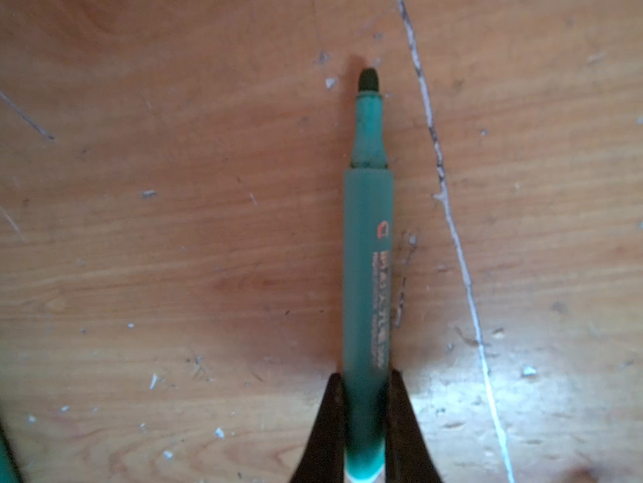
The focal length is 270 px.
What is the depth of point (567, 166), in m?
0.082
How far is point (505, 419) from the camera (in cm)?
9.6
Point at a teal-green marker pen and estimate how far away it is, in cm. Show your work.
Location: (368, 180)
Edges: (343, 274), (391, 275)
Apparent span = √((391 - 343)² + (275 - 274)²) = 48 px
Physical span ≈ 1.4 cm
Distance = focal length × physical span / apparent span = 270 × 1.4 / 48 = 7.9 cm
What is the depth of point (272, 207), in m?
0.093
